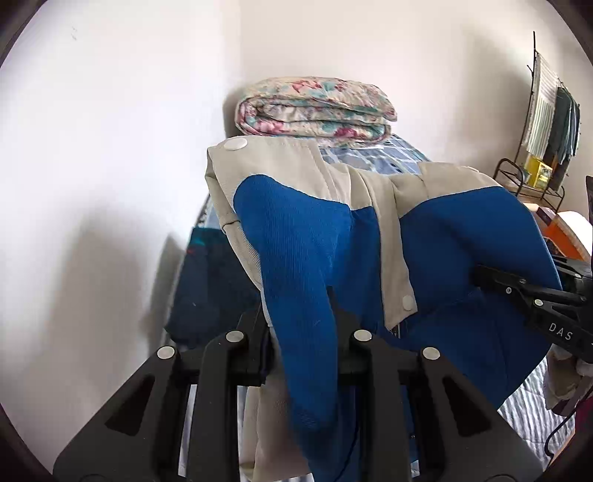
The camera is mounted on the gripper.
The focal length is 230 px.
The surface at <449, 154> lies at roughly 159.8 cm from the camera.
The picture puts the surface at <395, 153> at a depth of 106.2 cm.
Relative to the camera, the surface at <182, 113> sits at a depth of 43.4 cm.
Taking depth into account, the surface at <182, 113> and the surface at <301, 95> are 56.8 cm apart.
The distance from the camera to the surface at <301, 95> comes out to 82.7 cm.
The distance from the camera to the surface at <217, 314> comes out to 29.1 cm.
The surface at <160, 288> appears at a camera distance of 35.7 cm.
